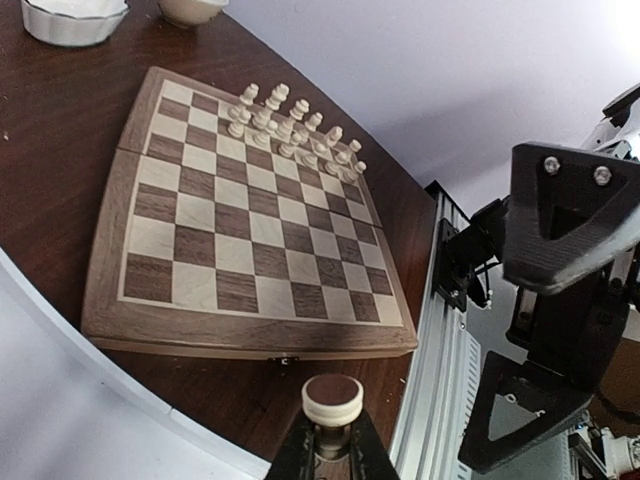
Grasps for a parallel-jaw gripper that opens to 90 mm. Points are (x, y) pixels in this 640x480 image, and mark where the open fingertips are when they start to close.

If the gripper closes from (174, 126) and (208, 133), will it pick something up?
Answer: No

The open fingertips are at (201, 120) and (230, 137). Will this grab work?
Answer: No

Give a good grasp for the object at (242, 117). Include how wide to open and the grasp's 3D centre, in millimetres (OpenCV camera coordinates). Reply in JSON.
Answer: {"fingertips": [[223, 119], [250, 135]], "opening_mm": 32, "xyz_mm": [-91, -120, 307]}

